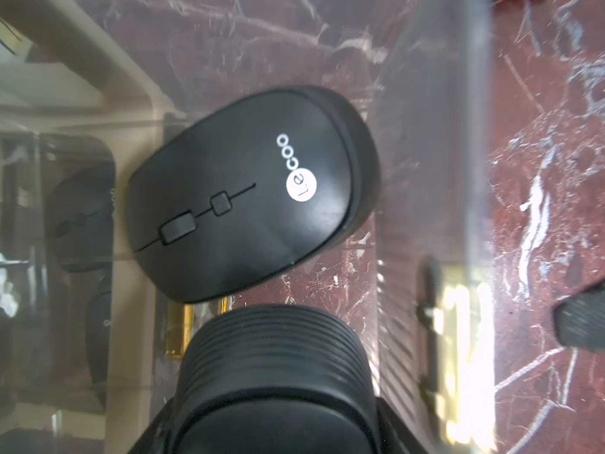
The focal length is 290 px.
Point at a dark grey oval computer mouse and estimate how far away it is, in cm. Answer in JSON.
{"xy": [260, 187], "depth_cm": 9.4}
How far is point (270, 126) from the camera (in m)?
0.09
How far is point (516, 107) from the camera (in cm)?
26.2
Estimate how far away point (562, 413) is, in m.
0.26
